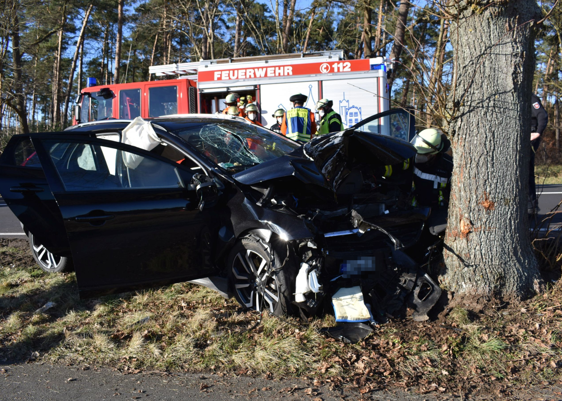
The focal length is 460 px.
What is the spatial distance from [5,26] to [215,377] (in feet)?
58.3

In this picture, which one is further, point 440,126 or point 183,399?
point 440,126

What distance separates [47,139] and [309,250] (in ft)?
7.45

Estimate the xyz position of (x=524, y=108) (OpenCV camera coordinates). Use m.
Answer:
(1.93, -0.73, 3.60)

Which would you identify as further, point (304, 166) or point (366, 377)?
point (304, 166)

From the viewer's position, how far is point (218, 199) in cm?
388

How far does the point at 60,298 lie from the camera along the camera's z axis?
4.43 meters

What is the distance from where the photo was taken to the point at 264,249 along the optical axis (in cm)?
361

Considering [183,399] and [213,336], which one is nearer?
[183,399]

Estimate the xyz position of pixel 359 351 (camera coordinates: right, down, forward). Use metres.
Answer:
(0.55, 1.05, 3.16)

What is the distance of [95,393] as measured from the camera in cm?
281

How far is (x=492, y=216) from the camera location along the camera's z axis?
3590mm

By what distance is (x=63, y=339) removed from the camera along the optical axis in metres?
3.57

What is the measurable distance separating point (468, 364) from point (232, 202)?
2139 mm

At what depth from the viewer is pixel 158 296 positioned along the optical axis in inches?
171

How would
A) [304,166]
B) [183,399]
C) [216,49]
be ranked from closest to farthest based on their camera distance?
[183,399] → [304,166] → [216,49]

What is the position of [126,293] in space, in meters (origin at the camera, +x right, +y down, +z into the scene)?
(-1.50, 0.91, 4.44)

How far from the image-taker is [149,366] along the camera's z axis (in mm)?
3133

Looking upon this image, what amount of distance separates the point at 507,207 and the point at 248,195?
6.81 ft

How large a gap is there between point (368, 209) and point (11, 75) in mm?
20022

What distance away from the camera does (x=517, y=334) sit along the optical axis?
3.24 meters

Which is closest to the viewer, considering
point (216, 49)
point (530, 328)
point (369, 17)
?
point (530, 328)

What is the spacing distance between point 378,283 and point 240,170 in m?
1.57
